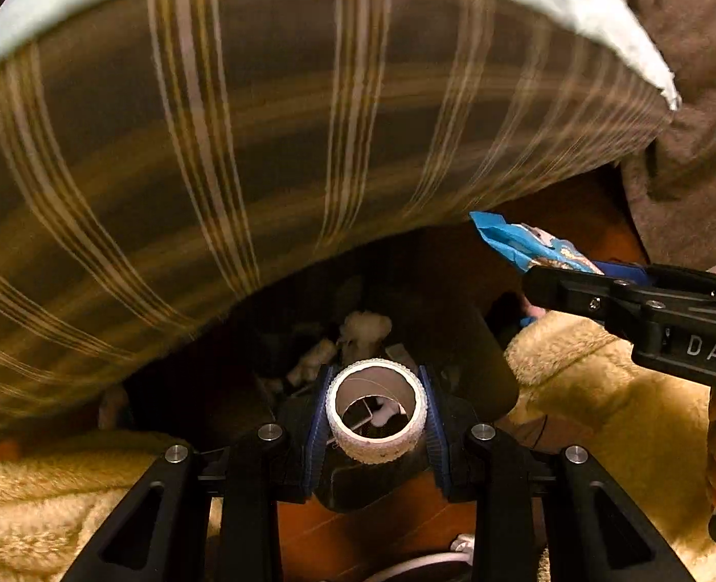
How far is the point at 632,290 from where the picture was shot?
6.9cm

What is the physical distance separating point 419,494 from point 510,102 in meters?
0.431

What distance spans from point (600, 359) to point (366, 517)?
1.113 feet

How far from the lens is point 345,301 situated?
1.352 ft

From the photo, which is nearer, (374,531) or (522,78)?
(522,78)

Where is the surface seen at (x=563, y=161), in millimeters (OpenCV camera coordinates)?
(166, -107, 202)

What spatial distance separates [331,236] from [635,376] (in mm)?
312

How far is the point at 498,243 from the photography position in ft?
0.424

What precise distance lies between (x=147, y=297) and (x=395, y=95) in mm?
104

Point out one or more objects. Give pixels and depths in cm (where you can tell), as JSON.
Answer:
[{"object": "white tape roll", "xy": [375, 414]}, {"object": "dark bin", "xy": [429, 342], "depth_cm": 39.8}]

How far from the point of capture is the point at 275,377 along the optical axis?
1.248ft

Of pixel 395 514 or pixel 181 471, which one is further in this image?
pixel 395 514

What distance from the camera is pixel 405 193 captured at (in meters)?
0.125

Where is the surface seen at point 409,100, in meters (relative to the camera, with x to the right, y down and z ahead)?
(0.015, -0.058, 0.082)

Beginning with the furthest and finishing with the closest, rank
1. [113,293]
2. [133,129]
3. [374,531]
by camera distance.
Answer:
[374,531] > [113,293] > [133,129]

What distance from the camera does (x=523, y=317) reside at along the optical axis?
423 mm

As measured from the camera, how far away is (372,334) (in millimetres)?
395

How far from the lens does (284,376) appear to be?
384 millimetres
